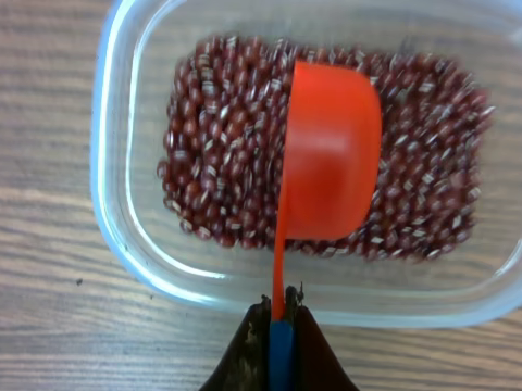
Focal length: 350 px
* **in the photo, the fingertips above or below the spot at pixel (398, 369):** above
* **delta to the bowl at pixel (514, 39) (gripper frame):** 11.9 centimetres to the right; 6.9 centimetres up; 13.1 centimetres forward
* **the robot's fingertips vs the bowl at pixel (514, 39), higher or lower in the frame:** lower
